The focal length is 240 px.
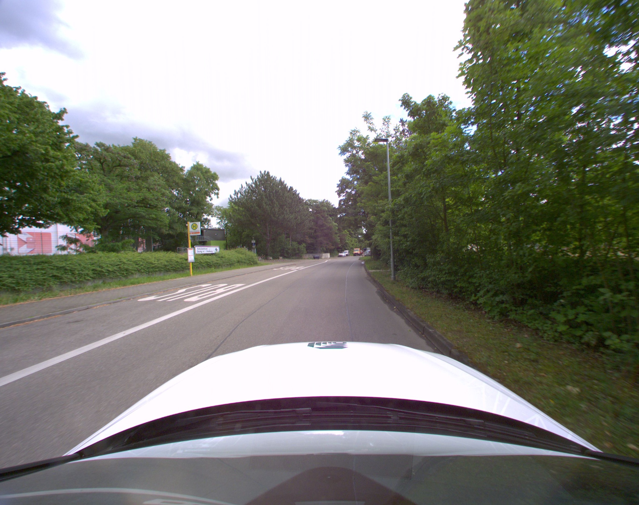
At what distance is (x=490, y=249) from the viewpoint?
5.53 metres

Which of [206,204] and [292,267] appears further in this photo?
[206,204]

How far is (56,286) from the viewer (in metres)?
8.99

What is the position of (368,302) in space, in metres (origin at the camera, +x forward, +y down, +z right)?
(7.03, 1.49, 1.31)

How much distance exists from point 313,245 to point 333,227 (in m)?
7.60

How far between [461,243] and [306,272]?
39.6ft

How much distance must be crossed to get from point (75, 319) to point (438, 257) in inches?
368

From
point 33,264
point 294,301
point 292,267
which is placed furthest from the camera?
point 292,267

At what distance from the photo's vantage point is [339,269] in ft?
65.7

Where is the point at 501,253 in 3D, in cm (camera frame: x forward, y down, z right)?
(471, 5, 349)

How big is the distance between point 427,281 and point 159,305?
8307 mm

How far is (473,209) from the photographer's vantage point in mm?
5263

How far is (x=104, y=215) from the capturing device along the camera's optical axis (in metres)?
11.8

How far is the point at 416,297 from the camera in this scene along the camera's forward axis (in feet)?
21.5

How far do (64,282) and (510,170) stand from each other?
14.6m

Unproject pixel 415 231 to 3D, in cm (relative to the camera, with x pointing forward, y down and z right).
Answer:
(740, -59, 282)

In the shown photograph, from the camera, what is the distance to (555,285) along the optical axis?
146 inches

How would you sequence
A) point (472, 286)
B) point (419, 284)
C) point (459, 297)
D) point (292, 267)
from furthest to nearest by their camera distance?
1. point (292, 267)
2. point (419, 284)
3. point (459, 297)
4. point (472, 286)

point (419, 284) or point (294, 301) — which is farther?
point (419, 284)

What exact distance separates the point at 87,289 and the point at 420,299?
12.1 metres

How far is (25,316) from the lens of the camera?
215 inches

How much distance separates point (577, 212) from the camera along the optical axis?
344 cm

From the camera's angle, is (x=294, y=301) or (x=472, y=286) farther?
(x=294, y=301)
